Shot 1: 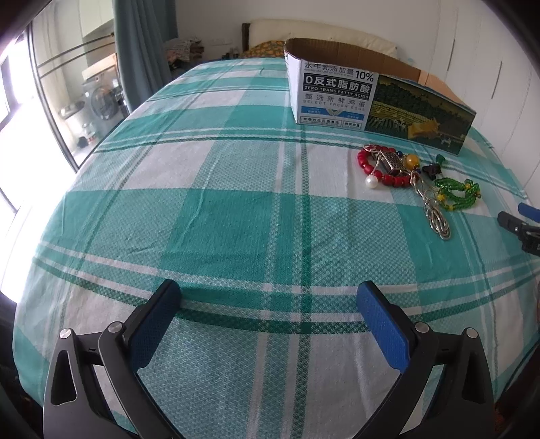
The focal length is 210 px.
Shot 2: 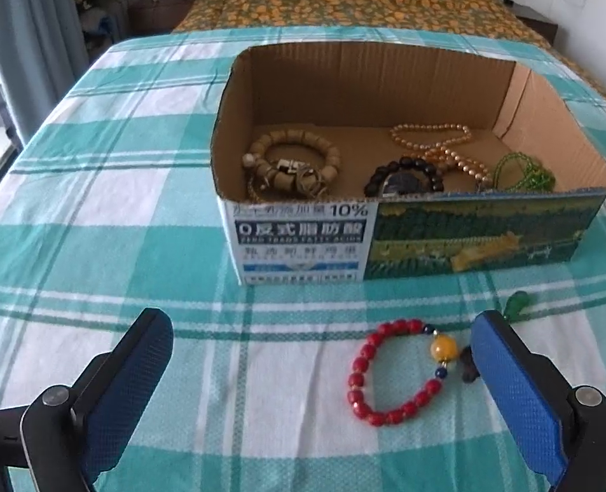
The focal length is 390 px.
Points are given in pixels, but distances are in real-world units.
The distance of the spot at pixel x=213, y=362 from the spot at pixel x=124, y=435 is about 6.1 inches.
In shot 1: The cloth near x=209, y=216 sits 5.6 inches from the camera.
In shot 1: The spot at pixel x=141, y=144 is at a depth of 8.3 inches.
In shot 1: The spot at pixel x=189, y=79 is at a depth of 15.6 inches.
